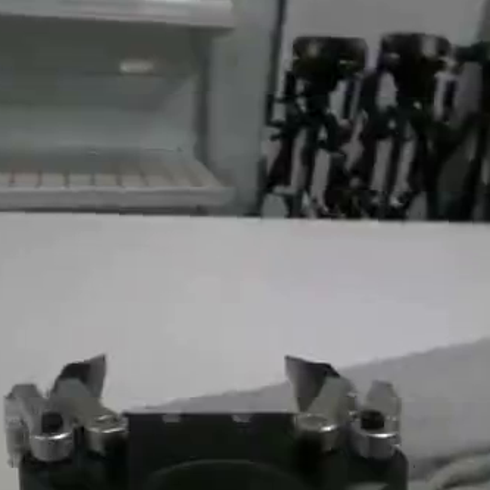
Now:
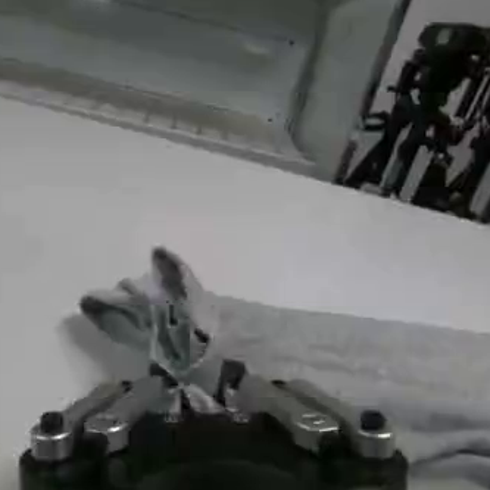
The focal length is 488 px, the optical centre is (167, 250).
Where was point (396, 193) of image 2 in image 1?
[307, 192]
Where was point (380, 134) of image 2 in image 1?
[280, 144]
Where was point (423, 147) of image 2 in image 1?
[320, 150]
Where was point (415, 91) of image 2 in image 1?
[300, 100]
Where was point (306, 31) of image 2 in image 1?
[191, 62]
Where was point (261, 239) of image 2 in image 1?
[224, 304]
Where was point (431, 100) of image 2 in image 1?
[315, 105]
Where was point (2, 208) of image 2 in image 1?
out of view
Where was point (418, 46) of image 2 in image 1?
[295, 57]
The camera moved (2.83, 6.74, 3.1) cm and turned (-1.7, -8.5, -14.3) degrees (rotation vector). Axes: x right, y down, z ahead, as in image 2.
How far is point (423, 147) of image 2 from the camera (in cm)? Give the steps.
In image 1: (320, 150)
Lens distortion: small
Without the rotation = (320, 150) rotated by (1.7, 8.5, 14.3) degrees = (428, 181)
Shift in y = 181 - 147 = 34 px
Pixels from centre = 181 - 250 = -69 px
Depth = (focal length × move down - pixels from centre × move ahead) / shift = (488 × 6.74 - (-69) × 3.1) / 34 = (3289.12 - (-213.9)) / 34 = 3503.02 / 34 = 103.0 cm
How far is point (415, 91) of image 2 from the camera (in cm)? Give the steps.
In image 1: (300, 100)
Lens distortion: small
Without the rotation = (300, 100) rotated by (1.7, 8.5, 14.3) degrees = (421, 124)
Shift in y = 124 - 91 = 33 px
Pixels from centre = 124 - 250 = -126 px
Depth = (focal length × move down - pixels from centre × move ahead) / shift = (488 × 6.74 - (-126) × 3.1) / 33 = (3289.12 - (-390.6)) / 33 = 3679.72 / 33 = 111.5 cm
